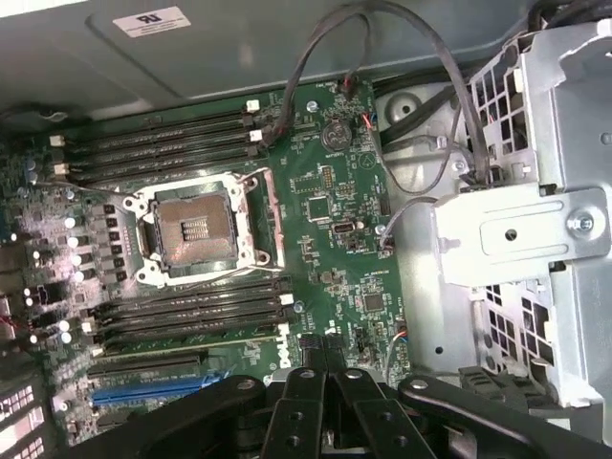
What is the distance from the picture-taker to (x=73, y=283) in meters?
0.289

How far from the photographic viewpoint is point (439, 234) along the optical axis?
0.193 meters

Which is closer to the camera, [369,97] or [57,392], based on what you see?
[369,97]

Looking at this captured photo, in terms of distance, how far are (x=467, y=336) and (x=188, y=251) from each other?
0.222 metres

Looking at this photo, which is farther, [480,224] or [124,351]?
[124,351]

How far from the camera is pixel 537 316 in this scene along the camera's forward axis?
210 mm

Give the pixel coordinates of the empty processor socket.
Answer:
(196,229)

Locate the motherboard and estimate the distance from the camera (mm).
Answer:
[335,219], 276 mm

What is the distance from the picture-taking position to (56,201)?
0.935 ft

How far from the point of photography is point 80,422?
29.7cm

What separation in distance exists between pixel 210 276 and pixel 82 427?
16.4 cm

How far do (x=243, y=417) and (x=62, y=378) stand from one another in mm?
276

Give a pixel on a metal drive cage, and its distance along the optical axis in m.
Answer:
(545, 239), 0.190 m

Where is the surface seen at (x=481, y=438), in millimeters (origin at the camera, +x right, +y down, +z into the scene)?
(40, 47, 85)

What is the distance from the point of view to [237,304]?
0.914 ft

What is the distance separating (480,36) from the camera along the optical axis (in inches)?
9.35

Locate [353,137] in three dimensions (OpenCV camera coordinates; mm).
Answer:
(35, -70, 271)

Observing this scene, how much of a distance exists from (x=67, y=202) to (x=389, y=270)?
0.249m

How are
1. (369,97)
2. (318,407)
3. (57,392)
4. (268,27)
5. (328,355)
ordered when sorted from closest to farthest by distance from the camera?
1. (318,407)
2. (328,355)
3. (268,27)
4. (369,97)
5. (57,392)

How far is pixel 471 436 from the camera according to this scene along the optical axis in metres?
0.088
